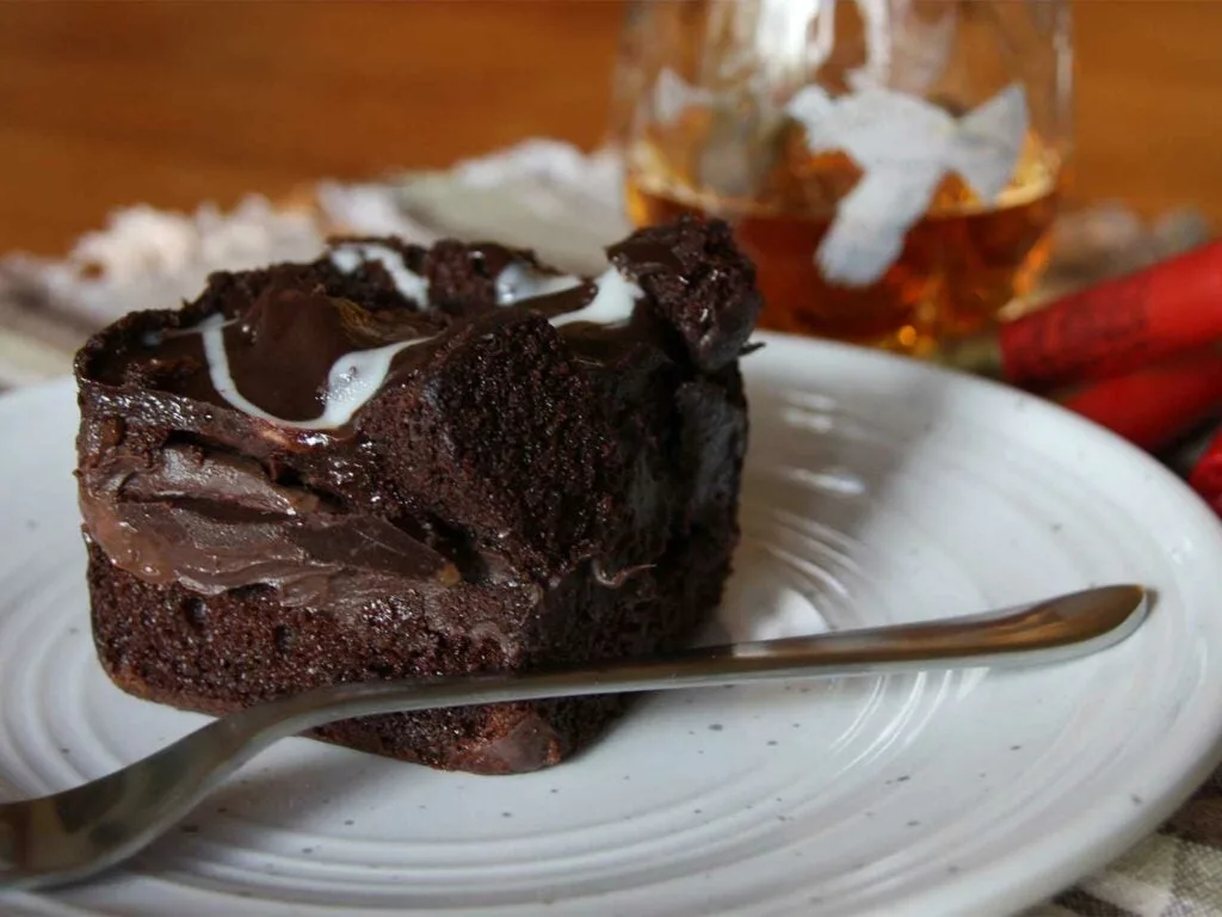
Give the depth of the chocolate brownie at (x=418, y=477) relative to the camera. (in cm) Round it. About 28 centimeters.
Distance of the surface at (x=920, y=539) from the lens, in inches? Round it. About 13 inches.
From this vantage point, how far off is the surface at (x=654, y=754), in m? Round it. About 0.29 meters.
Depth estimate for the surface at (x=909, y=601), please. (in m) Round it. About 0.32 meters.
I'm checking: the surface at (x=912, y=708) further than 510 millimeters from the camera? No.
